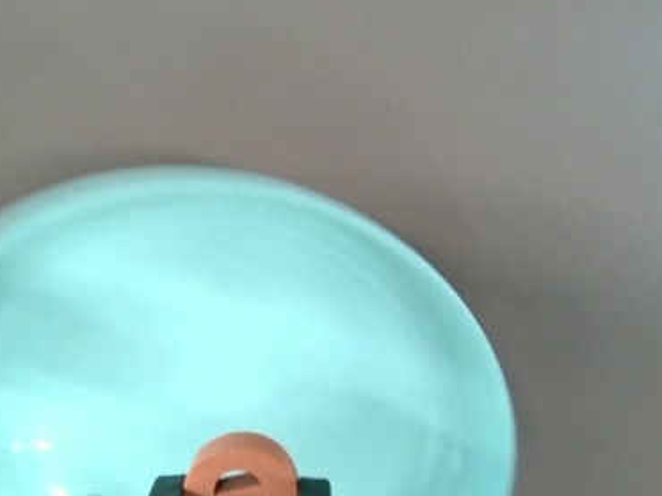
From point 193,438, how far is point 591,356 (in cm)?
13.8

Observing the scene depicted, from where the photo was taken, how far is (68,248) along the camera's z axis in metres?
0.20

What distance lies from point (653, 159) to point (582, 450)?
0.10m

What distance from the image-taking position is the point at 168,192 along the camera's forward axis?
190 millimetres

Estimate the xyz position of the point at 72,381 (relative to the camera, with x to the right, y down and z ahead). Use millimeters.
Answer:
(-84, 44, 219)

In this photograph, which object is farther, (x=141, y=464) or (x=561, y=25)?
(x=141, y=464)

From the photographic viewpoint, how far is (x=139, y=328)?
214 millimetres

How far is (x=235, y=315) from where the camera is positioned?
8.48 inches

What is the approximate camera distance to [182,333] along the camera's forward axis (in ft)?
0.71

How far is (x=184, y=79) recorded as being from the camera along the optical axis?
19.9 cm

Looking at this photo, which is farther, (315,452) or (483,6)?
(315,452)

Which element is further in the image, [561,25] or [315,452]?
[315,452]

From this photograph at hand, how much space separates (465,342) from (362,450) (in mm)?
57

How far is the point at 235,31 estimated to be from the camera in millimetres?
196

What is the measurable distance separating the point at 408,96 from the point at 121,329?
0.372 feet

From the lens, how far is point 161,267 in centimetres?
20.7

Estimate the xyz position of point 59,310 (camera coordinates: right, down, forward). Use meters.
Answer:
(-0.084, 0.019, 0.208)

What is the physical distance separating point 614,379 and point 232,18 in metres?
0.17

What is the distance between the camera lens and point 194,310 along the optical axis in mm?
214

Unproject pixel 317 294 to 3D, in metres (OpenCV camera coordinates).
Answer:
(-0.004, 0.014, 0.214)

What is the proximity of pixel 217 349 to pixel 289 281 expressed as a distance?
3.3 centimetres
